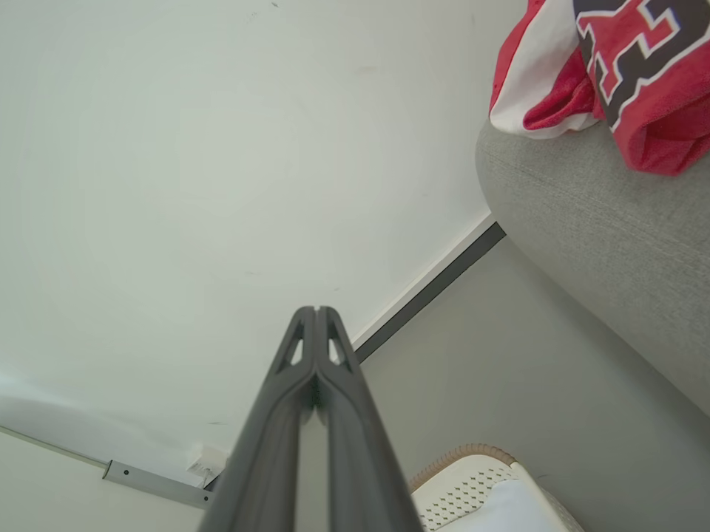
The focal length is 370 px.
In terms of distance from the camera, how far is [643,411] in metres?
0.437

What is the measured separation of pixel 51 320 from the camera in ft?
2.364

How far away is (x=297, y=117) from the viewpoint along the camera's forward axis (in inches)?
24.19

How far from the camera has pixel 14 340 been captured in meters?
0.729

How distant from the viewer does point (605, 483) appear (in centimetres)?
42.1

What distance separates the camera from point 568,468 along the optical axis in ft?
1.505

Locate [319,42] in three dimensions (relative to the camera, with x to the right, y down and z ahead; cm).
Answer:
(-5.6, -34.2, 57.1)

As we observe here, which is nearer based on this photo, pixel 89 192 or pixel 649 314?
pixel 649 314

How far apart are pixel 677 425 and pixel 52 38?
0.973 m

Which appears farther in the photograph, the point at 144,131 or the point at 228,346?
the point at 228,346

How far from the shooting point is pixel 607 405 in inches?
18.46

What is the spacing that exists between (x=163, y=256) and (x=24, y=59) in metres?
0.372

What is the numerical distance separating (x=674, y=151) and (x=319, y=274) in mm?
614

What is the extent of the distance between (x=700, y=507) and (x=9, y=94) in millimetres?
1053

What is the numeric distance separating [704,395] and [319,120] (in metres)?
0.582

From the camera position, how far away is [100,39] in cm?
52.0

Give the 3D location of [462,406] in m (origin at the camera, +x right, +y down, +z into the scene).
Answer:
(0.186, 0.246, 0.627)

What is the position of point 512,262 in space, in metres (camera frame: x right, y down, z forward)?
(0.304, -0.005, 0.736)

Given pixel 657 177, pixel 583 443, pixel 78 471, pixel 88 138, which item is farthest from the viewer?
pixel 78 471

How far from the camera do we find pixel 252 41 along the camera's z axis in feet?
1.822

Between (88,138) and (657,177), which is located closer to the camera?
(657,177)

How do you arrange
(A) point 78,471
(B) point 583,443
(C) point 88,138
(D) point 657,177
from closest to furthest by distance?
(D) point 657,177
(B) point 583,443
(C) point 88,138
(A) point 78,471

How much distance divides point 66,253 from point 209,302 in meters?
0.293
